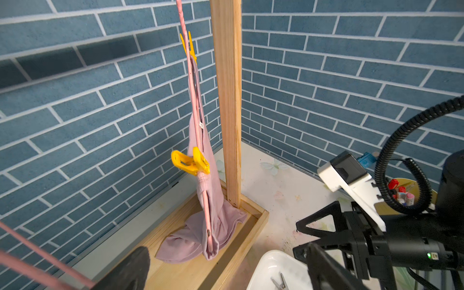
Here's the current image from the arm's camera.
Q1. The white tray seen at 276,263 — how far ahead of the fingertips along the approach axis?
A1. About 19.2 centimetres, forward only.

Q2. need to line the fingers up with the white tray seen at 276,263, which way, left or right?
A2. For the white tray seen at 276,263, it's right.

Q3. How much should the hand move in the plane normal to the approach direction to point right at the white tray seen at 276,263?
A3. It's 12.8 centimetres right and 33.1 centimetres down in the gripper's frame.

